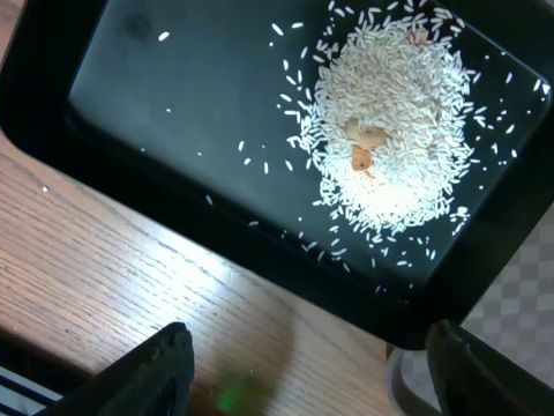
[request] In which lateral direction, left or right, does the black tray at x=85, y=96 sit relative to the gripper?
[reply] left
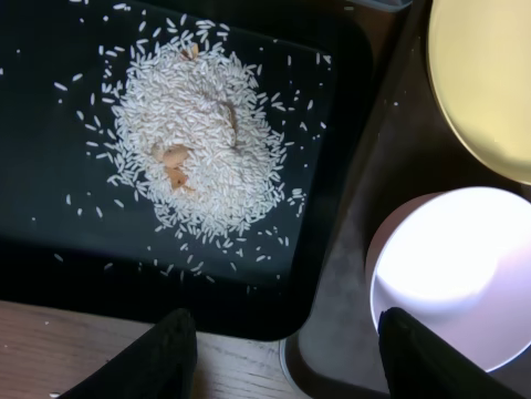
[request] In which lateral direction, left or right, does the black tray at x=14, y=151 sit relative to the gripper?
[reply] left
